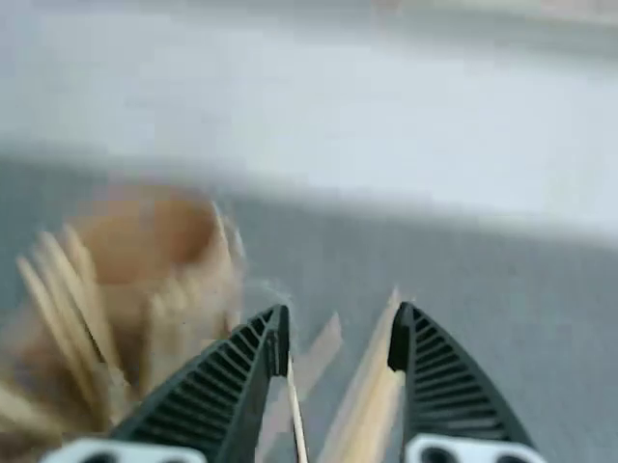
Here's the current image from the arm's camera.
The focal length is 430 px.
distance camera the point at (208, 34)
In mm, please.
421 millimetres.
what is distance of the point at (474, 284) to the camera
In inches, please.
17.2 inches.
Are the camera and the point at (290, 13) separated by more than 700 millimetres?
No.
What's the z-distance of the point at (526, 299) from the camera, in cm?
42.5 centimetres.
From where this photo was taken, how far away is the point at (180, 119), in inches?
19.5 inches.
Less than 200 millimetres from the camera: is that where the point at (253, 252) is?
No.
